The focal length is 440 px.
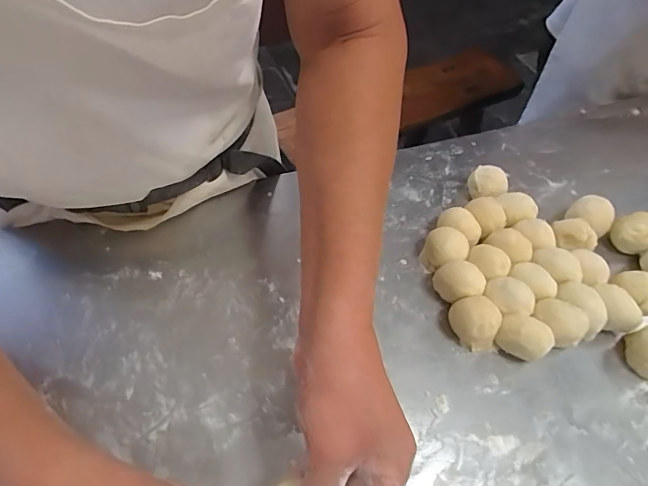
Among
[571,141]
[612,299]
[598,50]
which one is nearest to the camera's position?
[612,299]

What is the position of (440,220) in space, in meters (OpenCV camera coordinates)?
(0.122, -0.024, 0.472)

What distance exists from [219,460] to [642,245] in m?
0.46

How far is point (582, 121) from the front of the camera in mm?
658

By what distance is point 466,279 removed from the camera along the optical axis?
0.41m

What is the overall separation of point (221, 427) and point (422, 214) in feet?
1.00

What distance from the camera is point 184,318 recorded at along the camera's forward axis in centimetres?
39.4

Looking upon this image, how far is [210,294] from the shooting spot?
16.13 inches

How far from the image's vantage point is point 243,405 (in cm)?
35.3

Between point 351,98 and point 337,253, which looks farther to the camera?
point 351,98

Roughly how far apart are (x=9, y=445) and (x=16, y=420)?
1.4cm

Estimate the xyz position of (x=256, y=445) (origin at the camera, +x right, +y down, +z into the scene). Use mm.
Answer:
(-53, 158, 337)

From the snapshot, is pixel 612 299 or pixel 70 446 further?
pixel 612 299

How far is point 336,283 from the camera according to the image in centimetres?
27.1

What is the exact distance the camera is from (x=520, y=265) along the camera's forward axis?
428 millimetres

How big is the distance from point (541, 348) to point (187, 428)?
0.30 metres

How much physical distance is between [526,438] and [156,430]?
29.3 cm

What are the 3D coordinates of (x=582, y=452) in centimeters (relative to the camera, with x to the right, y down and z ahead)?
(20.2, 16.5, 35.7)

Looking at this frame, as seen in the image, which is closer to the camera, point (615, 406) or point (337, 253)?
point (337, 253)

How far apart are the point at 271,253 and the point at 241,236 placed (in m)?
0.04

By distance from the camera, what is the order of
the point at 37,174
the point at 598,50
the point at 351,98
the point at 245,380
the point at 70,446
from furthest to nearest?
1. the point at 598,50
2. the point at 245,380
3. the point at 351,98
4. the point at 37,174
5. the point at 70,446

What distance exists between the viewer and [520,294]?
0.40m

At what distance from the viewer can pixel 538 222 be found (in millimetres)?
462
